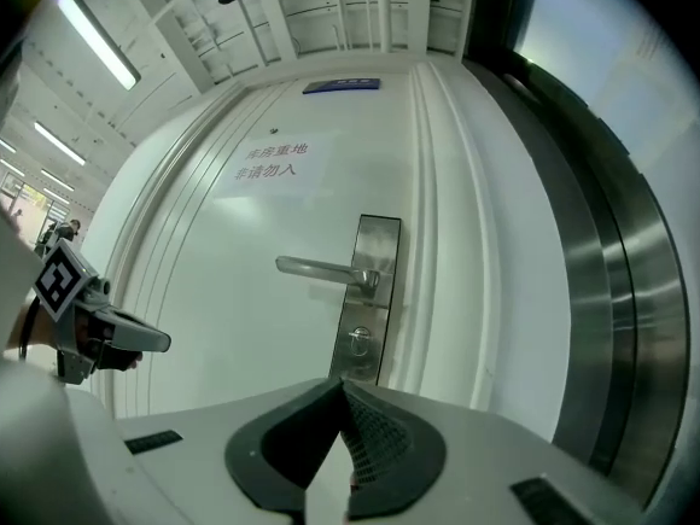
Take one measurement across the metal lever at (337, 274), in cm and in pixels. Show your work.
Real span: about 13.3 cm
Edge pixels: (275, 262), (378, 283)
Span in pixels = sqrt((378 - 275)^2 + (283 - 262)^2) = 105 px
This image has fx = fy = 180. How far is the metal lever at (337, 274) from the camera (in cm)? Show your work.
Distance = focal length * real span / span in pixels = 180 * 13.3 / 105 = 22.8 cm
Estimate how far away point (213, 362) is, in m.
0.276
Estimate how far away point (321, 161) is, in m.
0.357
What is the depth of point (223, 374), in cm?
26.8
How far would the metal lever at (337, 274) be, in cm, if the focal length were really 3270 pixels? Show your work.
Distance = focal length * real span / span in pixels = 3270 * 13.3 / 105 = 414.2 cm
